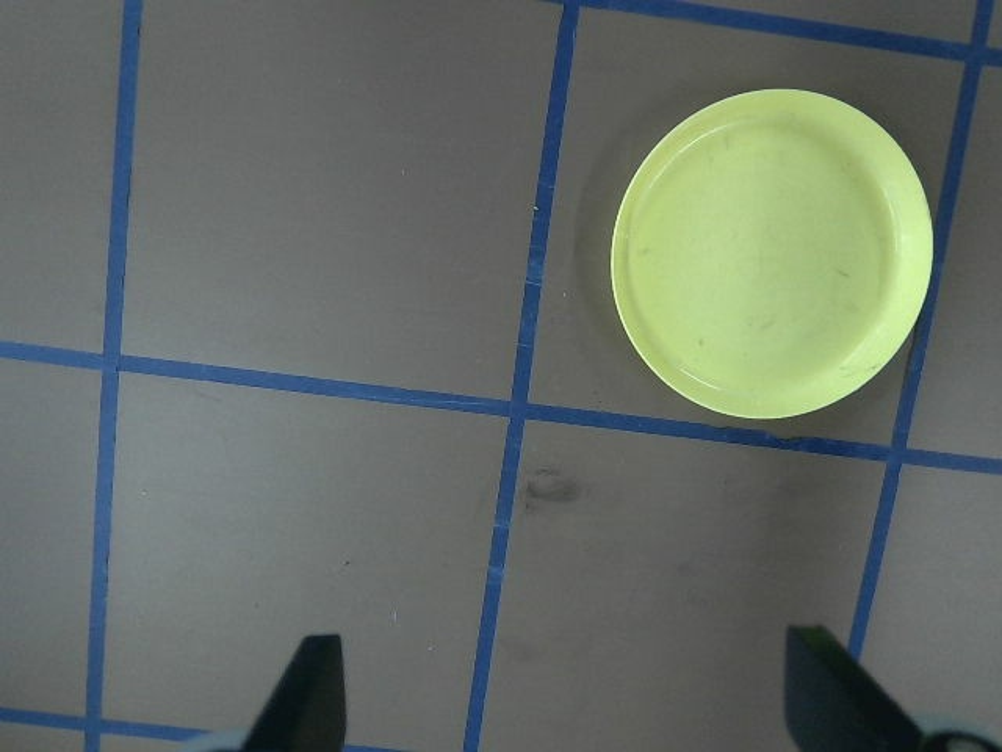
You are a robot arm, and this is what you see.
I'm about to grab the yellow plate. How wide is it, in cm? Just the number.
18.9
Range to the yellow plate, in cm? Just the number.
43.1
